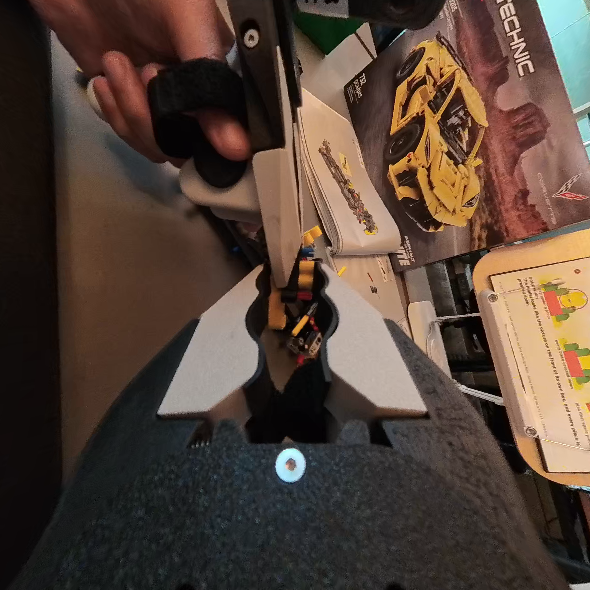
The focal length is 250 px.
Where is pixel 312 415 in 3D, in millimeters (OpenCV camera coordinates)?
(12, 80, 165)

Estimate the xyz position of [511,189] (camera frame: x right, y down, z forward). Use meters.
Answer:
(0.307, -0.149, 0.351)

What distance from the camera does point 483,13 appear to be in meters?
0.347

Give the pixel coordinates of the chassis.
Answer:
(304,322)

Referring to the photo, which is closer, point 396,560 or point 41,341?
point 396,560

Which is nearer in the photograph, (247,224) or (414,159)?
(247,224)

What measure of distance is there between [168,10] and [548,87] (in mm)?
457

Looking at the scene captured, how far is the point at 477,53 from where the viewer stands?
355 mm

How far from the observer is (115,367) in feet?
0.480

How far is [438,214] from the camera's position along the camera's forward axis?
1.353 feet

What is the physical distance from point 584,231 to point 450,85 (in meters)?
0.293

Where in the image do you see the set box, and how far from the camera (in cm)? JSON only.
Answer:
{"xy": [462, 133], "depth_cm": 37.7}

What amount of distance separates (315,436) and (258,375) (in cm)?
8.9

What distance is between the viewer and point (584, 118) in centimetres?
321.5

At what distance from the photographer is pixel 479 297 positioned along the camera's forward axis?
1.297ft

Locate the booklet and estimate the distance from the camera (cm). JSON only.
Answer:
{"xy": [345, 192], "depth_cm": 38.4}

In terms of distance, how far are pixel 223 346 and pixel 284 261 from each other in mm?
57

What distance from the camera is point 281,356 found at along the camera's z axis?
0.236m

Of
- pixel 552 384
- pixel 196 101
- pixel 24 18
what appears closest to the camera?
pixel 196 101

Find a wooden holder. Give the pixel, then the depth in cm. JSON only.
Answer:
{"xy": [488, 273], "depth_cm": 39.4}

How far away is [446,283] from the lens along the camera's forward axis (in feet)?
10.859

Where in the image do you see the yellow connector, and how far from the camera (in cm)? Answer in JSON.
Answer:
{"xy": [276, 308], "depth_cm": 13.8}
